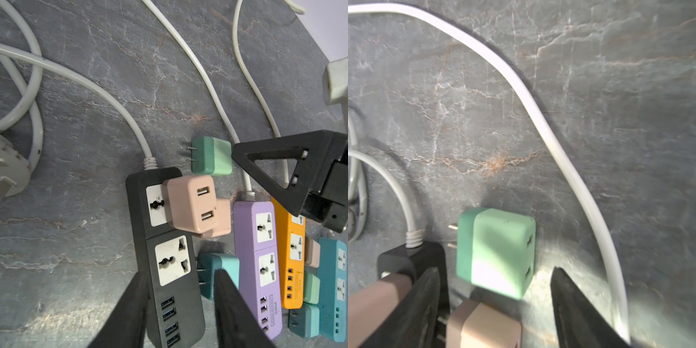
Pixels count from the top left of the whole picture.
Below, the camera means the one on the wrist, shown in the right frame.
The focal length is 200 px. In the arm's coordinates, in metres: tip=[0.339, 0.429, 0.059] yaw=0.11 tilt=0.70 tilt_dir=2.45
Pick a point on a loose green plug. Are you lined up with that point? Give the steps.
Loose green plug: at (502, 253)
Going straight down, the gripper lands at: (507, 264)
Gap right in the picture ≈ -0.003 m
Gap up in the picture ≈ 0.005 m
Picture right, in the arm's axes = (cos(yaw), sin(yaw)) = (cos(0.11), sin(0.11)) = (0.994, 0.110)
Picture up, in the arm's axes = (-sin(yaw), cos(yaw)) = (-0.110, 0.994)
Move = gap right · picture right + gap up · picture up = -0.003 · (0.994, 0.110) + 0.005 · (-0.110, 0.994) = (-0.004, 0.005) m
Goal = tip + move = (0.339, 0.429) + (-0.004, 0.005) = (0.335, 0.434) m
Length of the move = √((-0.004)² + 0.005²) = 0.006 m
Lined up (within 0.02 m)? 0.006 < 0.02, so yes
